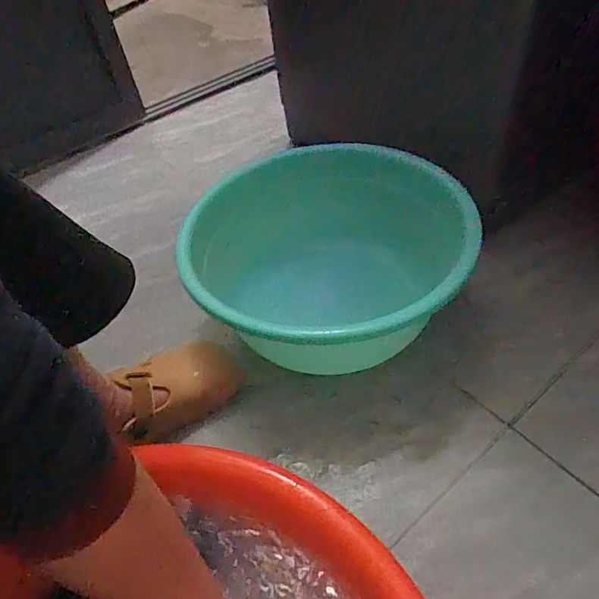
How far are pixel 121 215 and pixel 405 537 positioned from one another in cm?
67.9

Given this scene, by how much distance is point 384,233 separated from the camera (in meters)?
0.69

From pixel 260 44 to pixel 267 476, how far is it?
4.658 feet

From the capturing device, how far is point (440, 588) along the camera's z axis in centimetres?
43.9

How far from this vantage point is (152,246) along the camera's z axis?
783mm

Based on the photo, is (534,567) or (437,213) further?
(437,213)

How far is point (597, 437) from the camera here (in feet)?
1.66

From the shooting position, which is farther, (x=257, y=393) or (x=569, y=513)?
(x=257, y=393)

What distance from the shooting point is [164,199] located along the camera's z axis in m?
0.86

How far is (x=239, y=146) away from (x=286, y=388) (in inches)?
23.12

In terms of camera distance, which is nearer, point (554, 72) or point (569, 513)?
point (569, 513)

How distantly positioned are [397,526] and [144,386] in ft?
1.03

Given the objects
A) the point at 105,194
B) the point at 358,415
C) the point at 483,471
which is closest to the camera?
the point at 483,471

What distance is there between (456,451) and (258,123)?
2.485 ft

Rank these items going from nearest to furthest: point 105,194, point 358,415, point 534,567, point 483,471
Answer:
1. point 534,567
2. point 483,471
3. point 358,415
4. point 105,194

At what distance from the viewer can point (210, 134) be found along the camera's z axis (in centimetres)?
100.6

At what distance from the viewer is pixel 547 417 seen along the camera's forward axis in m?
0.53

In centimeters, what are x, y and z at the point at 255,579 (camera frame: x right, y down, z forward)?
(-3.4, 21.7, 35.8)

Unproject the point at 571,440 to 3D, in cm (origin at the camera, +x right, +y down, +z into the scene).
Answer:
(29.8, 15.5, 50.9)

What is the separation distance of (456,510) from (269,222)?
18.11 inches

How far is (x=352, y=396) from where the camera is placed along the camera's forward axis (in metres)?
0.57

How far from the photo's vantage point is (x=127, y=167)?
0.96m

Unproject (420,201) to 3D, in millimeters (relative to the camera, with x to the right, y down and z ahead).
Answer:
(168, -136, 643)
